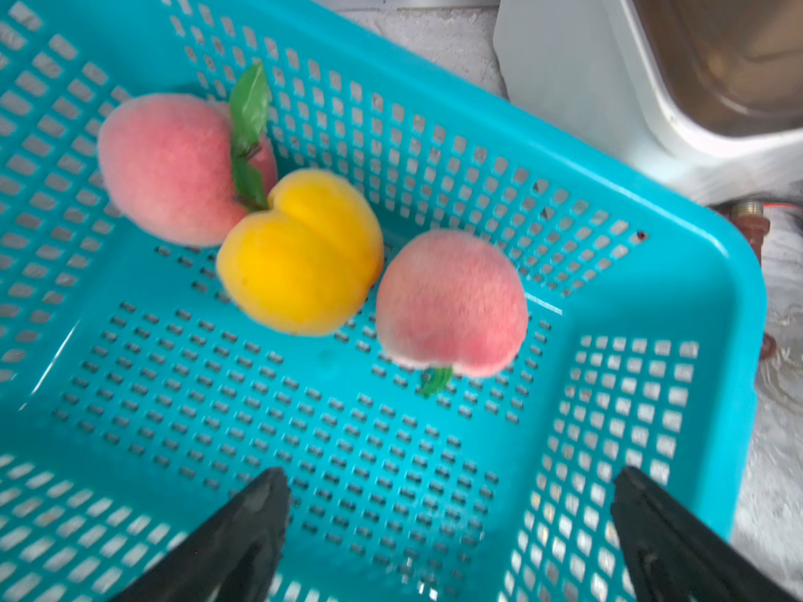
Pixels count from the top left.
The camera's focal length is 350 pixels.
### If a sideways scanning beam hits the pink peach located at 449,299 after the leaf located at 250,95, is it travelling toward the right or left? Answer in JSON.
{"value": "right"}

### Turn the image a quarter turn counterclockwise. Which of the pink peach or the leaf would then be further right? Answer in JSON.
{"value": "the pink peach"}

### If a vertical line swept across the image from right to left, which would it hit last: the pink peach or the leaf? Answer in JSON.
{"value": "the leaf"}

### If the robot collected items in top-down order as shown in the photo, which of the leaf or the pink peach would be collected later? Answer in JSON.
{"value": "the pink peach"}

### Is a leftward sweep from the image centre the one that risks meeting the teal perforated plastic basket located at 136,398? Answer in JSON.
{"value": "yes"}

